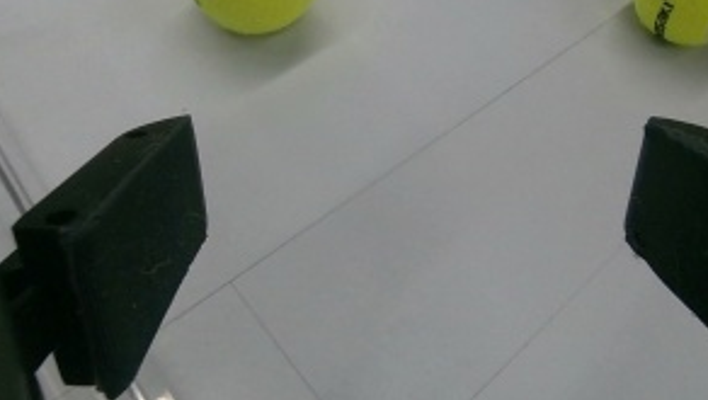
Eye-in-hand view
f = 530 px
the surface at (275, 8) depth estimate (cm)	24.1
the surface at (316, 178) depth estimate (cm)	23.2
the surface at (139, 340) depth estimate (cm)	8.0
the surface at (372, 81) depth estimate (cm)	26.1
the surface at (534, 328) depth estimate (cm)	20.6
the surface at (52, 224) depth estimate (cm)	7.0
